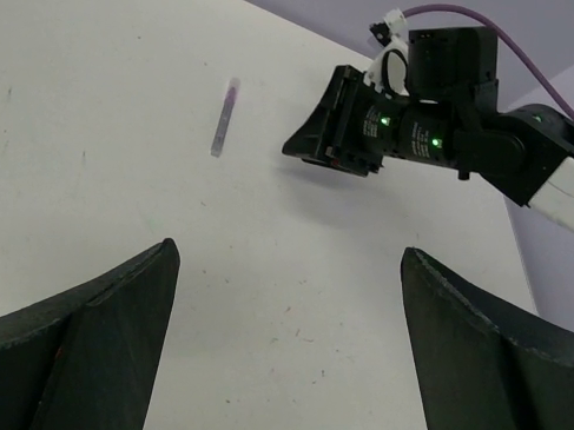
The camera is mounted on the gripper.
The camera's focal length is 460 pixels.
Q1. What is the depth value of the spot at (57, 199)? Tell me briefly.
A1. Somewhere near 42.6 centimeters.

Q2. Which one's nearer, the spot at (72, 227) or the spot at (272, 217)? Tell me briefly.
A2. The spot at (72, 227).

Q3. please estimate depth for the spot at (569, 256)
Tell me briefly.
A3. Its depth is about 79.7 centimeters.

Q4. Kindly provide the distance between the spot at (569, 256) and the spot at (561, 198). Tell me briefly.
A4. approx 56.1 centimeters

Q5. In this picture, how far from the camera is the spot at (561, 198)? Tell me briefly.
A5. I'd say 33.1 centimeters.

